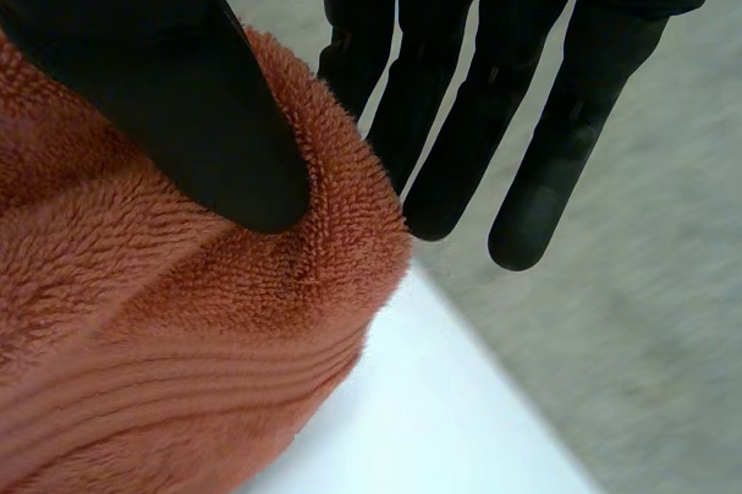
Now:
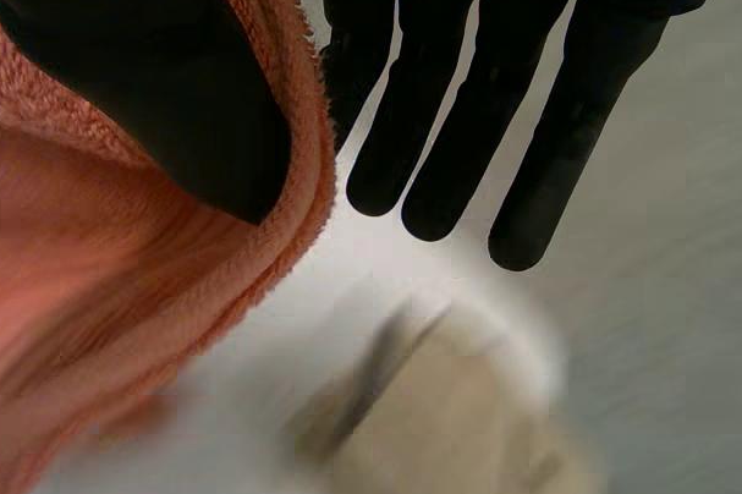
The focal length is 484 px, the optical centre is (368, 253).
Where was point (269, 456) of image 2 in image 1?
out of view
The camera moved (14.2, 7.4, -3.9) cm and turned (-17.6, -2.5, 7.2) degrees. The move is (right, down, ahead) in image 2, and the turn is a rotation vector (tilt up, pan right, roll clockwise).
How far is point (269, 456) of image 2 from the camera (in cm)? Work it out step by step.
Match in image 1: out of view, so can't triangulate
Depth: about 27.4 cm
